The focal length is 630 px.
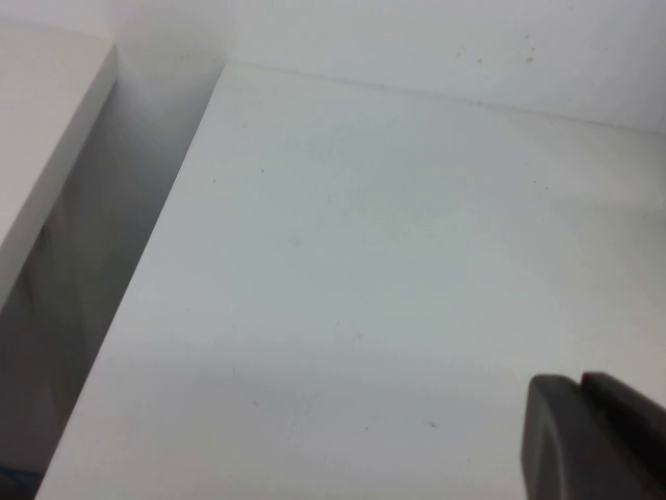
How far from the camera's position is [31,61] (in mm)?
529

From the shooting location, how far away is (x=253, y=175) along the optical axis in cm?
44.5

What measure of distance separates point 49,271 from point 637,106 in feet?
2.039

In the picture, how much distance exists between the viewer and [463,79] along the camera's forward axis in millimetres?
582

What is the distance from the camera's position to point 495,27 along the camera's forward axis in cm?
54.9

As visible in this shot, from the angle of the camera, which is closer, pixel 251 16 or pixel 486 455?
pixel 486 455

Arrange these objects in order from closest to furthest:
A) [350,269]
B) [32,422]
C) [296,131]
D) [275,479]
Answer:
[275,479] < [350,269] < [296,131] < [32,422]

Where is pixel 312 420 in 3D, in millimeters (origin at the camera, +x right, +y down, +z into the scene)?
(-8, 76, 296)

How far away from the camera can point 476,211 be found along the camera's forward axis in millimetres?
454

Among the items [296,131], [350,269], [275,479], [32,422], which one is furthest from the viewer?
[32,422]

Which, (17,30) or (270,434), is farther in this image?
(17,30)

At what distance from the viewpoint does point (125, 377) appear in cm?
29.8

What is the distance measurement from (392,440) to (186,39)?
0.428 m

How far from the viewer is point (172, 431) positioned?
280mm

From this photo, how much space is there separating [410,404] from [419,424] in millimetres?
12

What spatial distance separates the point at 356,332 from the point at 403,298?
1.71 inches

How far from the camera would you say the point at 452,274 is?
39.6 cm

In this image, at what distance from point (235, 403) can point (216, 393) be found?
1.1 centimetres

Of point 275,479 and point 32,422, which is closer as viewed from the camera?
point 275,479

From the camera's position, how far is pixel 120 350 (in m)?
0.309

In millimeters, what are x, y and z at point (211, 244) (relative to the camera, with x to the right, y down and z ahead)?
(-71, -9, 381)

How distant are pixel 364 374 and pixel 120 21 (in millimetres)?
419

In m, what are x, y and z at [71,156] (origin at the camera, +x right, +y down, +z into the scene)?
(-0.195, -0.077, 0.478)
